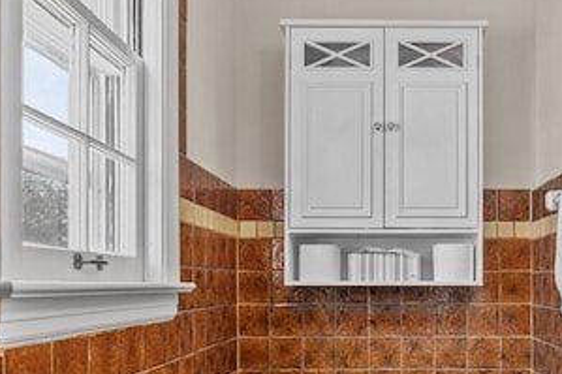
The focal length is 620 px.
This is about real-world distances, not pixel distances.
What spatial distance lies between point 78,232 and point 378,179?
98 cm

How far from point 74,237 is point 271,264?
3.11ft

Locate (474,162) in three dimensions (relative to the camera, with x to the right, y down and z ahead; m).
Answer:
(0.62, -0.08, 1.94)

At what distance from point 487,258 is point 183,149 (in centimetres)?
109

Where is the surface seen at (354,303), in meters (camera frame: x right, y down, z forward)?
(0.25, 0.40, 2.09)

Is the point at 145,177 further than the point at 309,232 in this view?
No

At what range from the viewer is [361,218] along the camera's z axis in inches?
77.9

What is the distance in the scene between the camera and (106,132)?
1.47m

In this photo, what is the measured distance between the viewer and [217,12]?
2099mm

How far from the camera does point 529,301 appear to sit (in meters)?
2.03

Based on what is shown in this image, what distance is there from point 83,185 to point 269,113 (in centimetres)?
106

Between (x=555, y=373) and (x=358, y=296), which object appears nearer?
(x=555, y=373)

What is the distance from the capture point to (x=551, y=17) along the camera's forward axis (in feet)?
6.43

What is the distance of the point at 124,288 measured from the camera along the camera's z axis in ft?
4.04

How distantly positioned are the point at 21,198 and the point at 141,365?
0.51 meters

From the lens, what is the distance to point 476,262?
194cm

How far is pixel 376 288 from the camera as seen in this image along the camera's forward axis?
2.08 meters

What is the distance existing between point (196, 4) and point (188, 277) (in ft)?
2.55

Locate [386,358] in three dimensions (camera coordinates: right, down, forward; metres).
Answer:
(0.36, 0.59, 2.06)

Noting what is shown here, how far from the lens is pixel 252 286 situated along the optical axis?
2.16 metres
